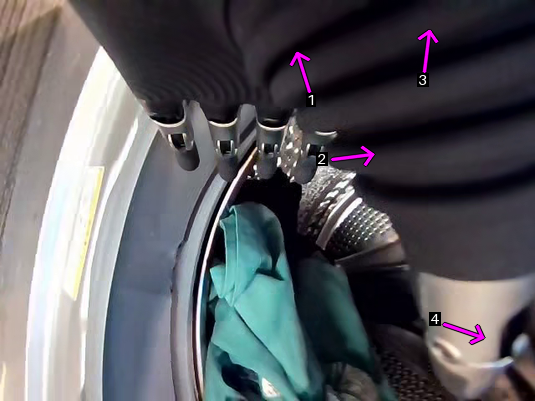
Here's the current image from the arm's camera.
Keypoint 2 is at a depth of 6.7 centimeters.
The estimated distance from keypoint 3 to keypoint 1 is 2.6 centimeters.
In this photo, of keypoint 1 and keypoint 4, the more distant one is keypoint 4.
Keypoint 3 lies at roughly 4.2 centimeters from the camera.
